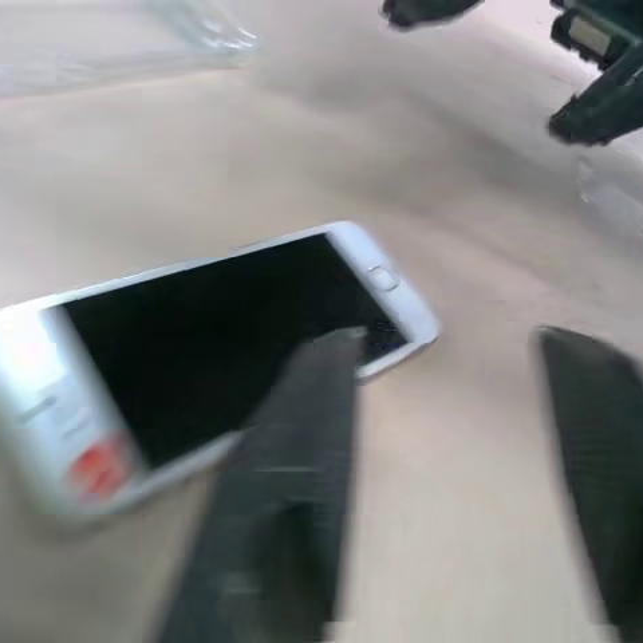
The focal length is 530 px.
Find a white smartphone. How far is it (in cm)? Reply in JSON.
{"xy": [121, 385], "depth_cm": 12.4}
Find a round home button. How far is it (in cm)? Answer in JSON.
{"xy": [382, 277], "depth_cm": 18.1}
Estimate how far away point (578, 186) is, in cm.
28.2
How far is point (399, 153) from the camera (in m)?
0.231
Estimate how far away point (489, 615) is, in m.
0.127
